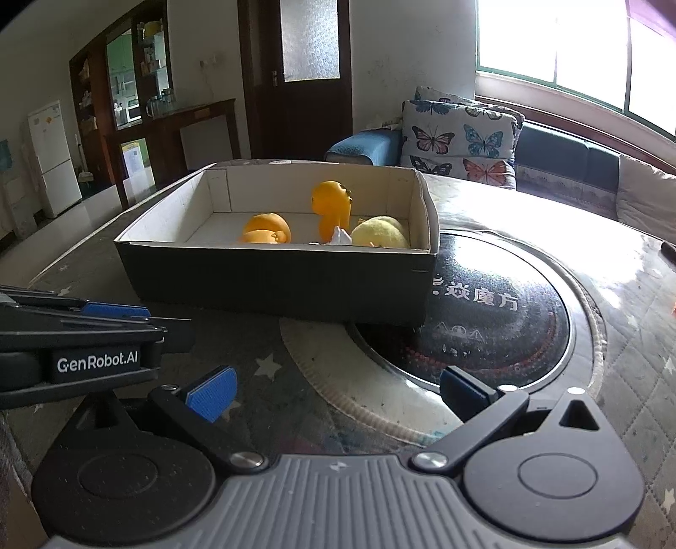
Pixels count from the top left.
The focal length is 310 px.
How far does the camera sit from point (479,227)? 37.7 centimeters
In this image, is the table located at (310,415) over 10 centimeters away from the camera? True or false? true
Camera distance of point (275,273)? 22.3 centimeters
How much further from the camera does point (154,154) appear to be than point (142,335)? 241.2 centimeters
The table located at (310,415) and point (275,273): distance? 10.2 centimeters
